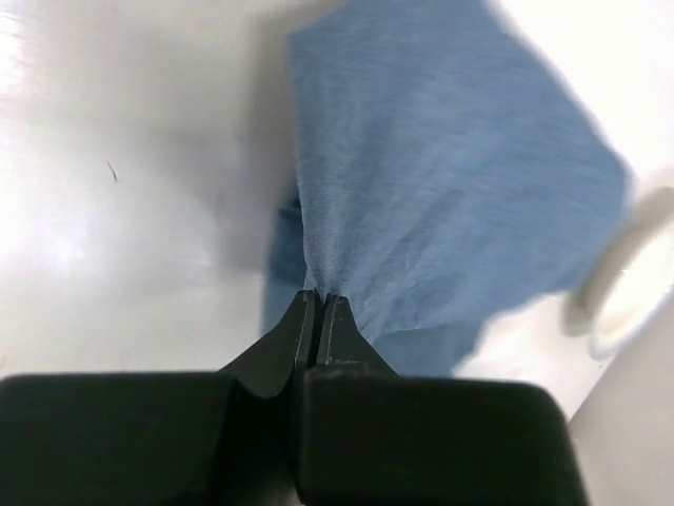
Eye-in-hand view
Operator: For this image, determine the depth of pixel <90, 196>.
Robot: Maybe 6.2in.
Operator: Report the depth value at pixel <153, 378>.
Robot: I'd say 1.3in.
Operator: Say which is nearer to the lens: pixel <176, 80> or pixel <619, 270>.
Robot: Pretty sure it's pixel <176, 80>.
Operator: How far does pixel <90, 196> sit from pixel <153, 378>?
Robot: Around 5.9in.
Operator: Distance of pixel <240, 22> from the lens?
Robot: Looks like 6.0in.
Operator: How far does pixel <424, 408> lie from the point of view of this shot?
Robot: Its depth is about 1.3in.
Operator: Pixel <474, 317>: less than 24in from camera? Return a boolean.
Robot: True
